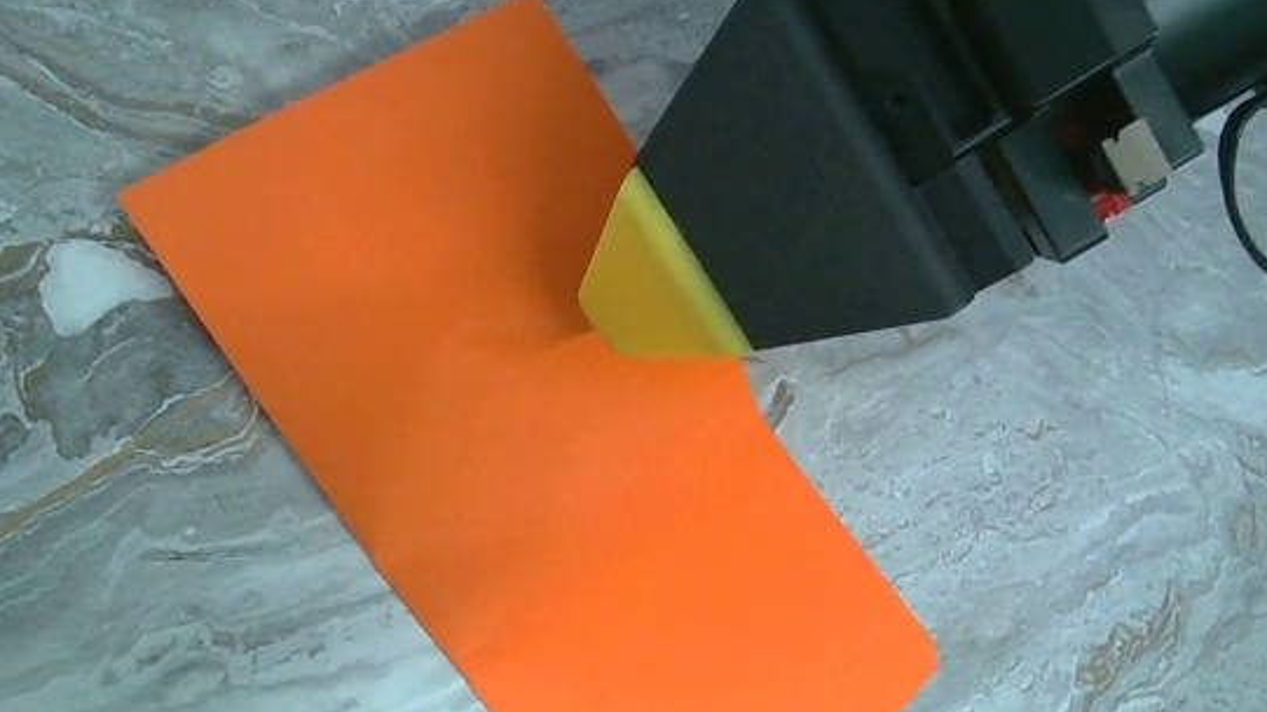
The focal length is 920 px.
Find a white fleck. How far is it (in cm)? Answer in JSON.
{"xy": [90, 279], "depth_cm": 17.6}
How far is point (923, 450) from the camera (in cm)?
25.0
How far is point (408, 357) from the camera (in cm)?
19.7
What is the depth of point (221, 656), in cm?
17.0
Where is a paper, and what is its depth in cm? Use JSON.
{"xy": [593, 521], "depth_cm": 20.7}
